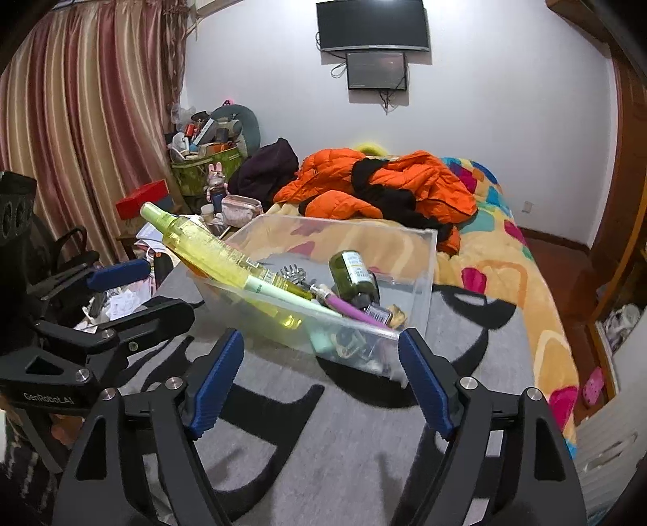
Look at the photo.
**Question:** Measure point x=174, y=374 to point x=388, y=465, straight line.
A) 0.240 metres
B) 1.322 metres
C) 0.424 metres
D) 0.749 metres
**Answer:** A)

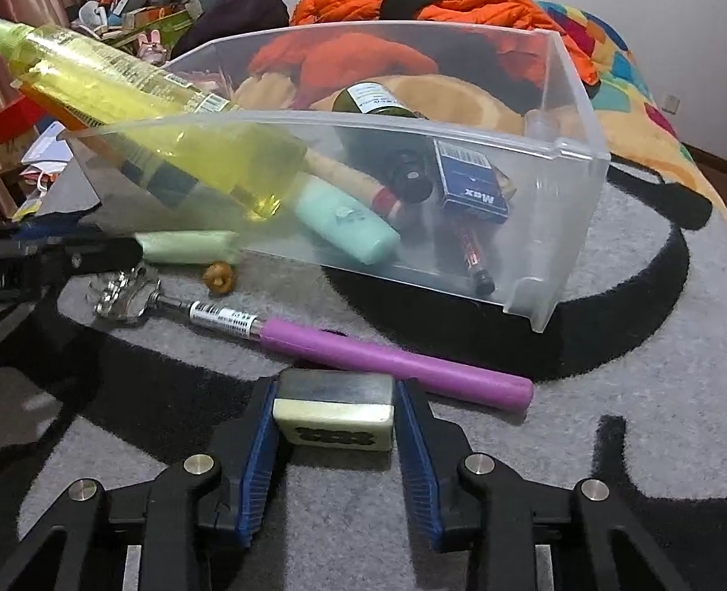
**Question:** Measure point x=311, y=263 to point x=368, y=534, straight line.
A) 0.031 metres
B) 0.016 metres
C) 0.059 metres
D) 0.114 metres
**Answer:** D)

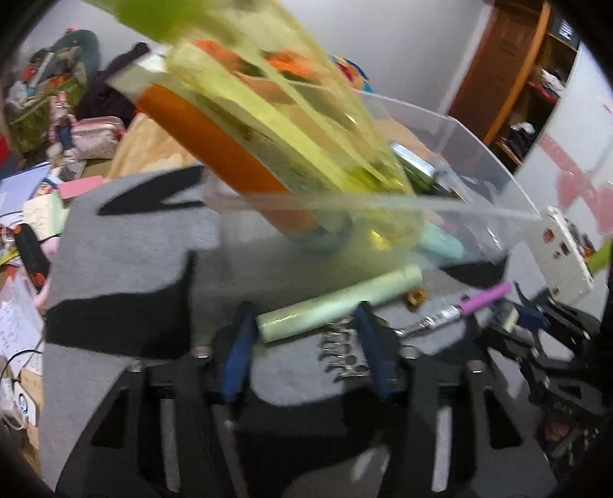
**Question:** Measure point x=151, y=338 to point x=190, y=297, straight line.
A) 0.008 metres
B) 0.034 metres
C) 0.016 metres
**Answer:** B)

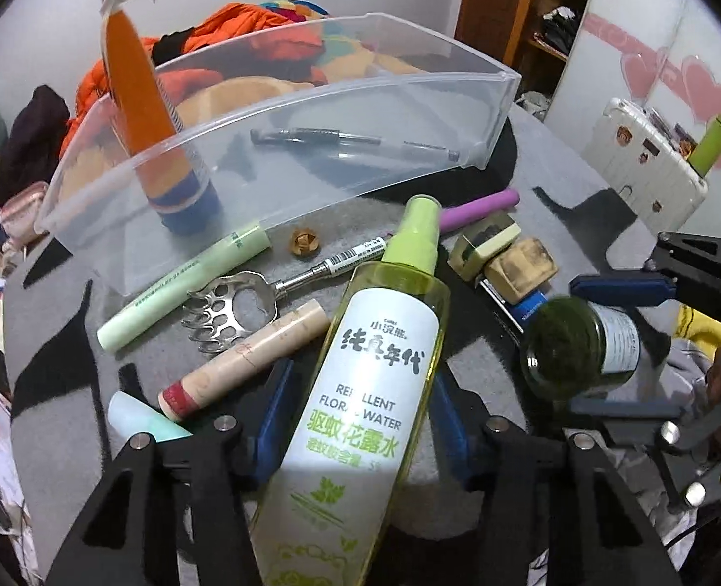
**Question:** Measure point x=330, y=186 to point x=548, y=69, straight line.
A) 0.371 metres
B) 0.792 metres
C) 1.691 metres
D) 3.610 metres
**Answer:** C)

